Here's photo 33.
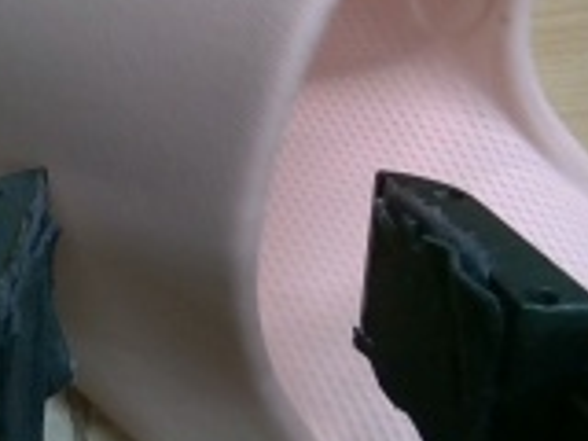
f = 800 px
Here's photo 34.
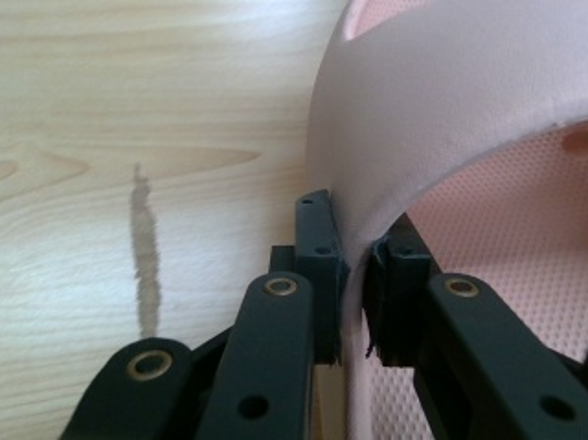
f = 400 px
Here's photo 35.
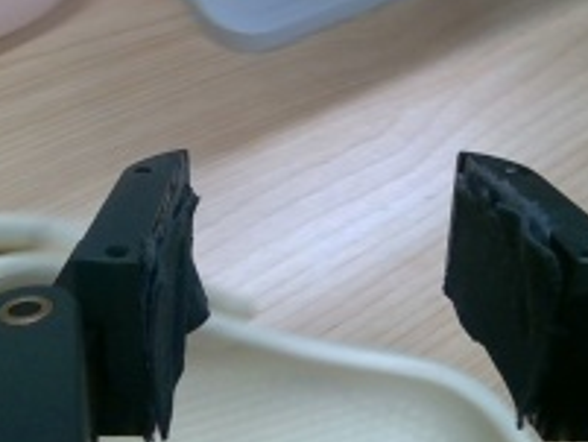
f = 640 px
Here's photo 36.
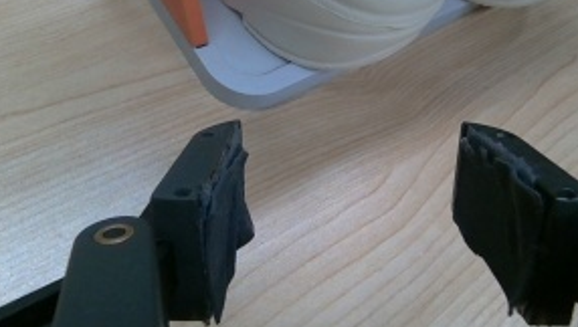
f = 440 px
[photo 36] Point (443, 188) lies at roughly 194 mm from the camera.
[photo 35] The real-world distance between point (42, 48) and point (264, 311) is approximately 135 mm.
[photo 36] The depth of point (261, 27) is 178 mm.
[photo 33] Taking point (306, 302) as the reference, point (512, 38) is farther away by 30 mm.
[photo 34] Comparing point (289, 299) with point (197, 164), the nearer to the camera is point (289, 299).
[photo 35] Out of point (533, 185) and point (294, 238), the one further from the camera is point (294, 238).
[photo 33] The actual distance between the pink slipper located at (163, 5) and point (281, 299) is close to 67 mm.
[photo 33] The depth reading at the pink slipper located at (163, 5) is 98 mm.
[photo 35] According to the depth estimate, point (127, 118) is 236 mm from the camera.
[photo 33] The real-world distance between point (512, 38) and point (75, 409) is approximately 118 mm.
